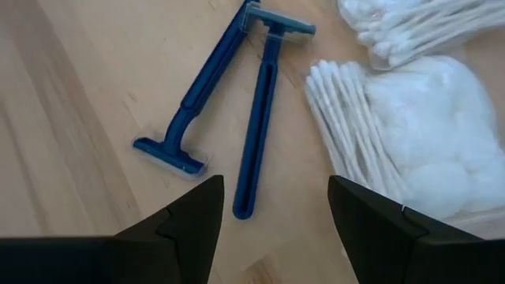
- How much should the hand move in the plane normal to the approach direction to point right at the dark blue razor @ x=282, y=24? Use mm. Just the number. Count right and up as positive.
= 5, 70
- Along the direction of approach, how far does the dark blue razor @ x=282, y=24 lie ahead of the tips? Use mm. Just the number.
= 61
